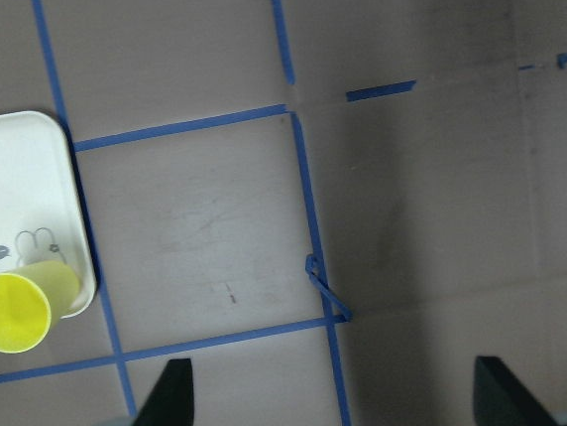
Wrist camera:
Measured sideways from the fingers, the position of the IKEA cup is 0.292 m to the left.
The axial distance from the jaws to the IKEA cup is 0.298 m.
